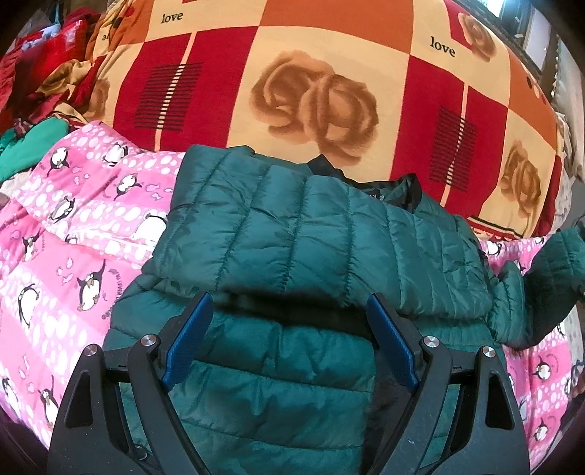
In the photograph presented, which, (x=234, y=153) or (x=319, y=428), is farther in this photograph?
(x=234, y=153)

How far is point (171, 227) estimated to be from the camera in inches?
6.69

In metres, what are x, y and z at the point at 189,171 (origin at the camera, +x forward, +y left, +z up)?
(0.210, 0.103, 0.070)

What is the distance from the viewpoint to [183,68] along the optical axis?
0.284 metres

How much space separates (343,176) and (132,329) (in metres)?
0.299

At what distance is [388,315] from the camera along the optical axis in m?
0.088

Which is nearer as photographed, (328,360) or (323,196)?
(328,360)

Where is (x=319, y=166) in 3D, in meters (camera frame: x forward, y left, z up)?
(0.300, -0.041, 0.102)

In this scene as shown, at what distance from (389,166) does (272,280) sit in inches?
10.78

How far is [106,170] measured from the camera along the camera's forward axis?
0.854ft

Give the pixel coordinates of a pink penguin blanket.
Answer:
(72, 263)

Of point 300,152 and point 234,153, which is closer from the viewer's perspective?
point 234,153

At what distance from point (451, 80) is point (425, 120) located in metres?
0.114

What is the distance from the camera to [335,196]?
0.757 feet

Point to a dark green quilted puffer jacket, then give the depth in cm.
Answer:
(300, 249), 18.0 cm

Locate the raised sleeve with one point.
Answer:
(548, 281)

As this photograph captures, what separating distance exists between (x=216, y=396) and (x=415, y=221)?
0.280 m

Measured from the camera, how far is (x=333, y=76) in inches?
10.75

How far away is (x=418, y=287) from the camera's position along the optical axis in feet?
0.600

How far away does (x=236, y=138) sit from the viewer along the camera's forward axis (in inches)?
12.45
